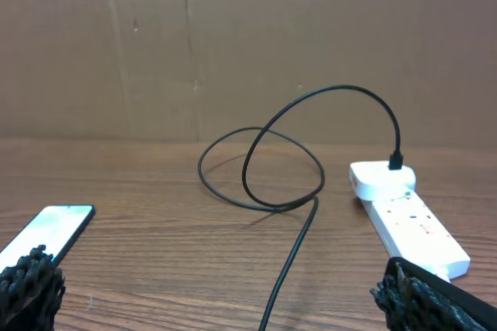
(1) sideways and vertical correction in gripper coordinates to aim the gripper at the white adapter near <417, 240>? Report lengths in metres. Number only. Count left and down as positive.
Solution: (-0.195, 0.148)
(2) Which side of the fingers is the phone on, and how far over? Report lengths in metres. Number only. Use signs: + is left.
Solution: 0.217
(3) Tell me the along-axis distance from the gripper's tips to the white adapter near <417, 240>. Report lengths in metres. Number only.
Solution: 0.194
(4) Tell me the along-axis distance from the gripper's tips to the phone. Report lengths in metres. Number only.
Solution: 0.255
